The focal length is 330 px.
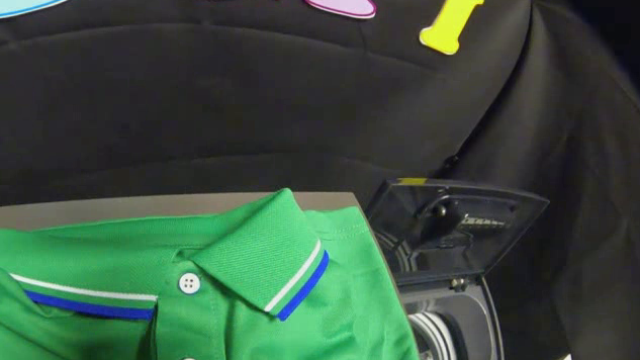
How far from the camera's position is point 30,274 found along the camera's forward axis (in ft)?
0.353

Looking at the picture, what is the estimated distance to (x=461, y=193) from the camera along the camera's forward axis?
383mm

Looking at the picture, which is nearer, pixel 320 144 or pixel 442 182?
pixel 442 182

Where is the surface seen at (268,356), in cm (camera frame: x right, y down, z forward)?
(-1.9, 9.3, 13.3)

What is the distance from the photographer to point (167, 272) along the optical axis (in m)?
0.136

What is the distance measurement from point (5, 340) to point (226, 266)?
12.4 cm

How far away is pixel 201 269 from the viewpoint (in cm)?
14.5

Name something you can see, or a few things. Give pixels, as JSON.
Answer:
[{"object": "washing machine", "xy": [452, 338]}]

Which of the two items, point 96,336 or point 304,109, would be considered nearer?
point 96,336

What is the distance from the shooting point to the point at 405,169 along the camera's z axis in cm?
104.5

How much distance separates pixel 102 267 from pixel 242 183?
0.699 meters

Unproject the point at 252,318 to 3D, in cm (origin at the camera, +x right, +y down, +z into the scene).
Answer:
(-3.0, 7.6, 14.4)

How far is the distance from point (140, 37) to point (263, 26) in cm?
21.9

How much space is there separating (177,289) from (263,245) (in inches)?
2.00

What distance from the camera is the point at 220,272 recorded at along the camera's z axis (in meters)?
0.146

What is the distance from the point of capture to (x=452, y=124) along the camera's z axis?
0.980 m

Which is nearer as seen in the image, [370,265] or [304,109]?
[370,265]

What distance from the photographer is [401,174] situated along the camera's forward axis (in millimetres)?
1055
